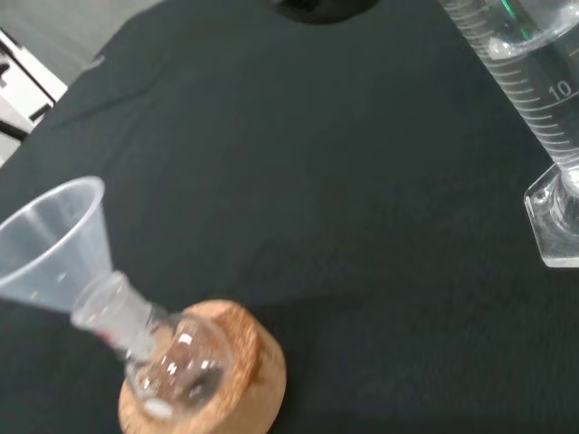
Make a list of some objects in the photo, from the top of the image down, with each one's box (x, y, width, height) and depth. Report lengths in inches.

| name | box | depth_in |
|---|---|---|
| clear plastic funnel | [0, 177, 112, 136] | 9.1 |
| cork ring stand | [119, 300, 167, 134] | 9.8 |

